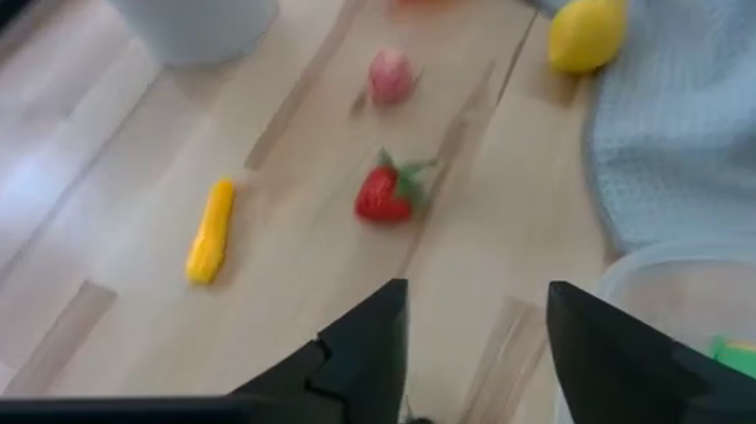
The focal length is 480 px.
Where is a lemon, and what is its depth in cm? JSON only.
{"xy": [586, 33], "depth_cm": 28.4}
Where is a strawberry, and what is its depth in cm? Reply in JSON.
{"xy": [385, 194], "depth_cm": 25.0}
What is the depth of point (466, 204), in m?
0.277
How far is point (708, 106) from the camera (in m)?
0.266
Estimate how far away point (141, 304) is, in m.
0.257
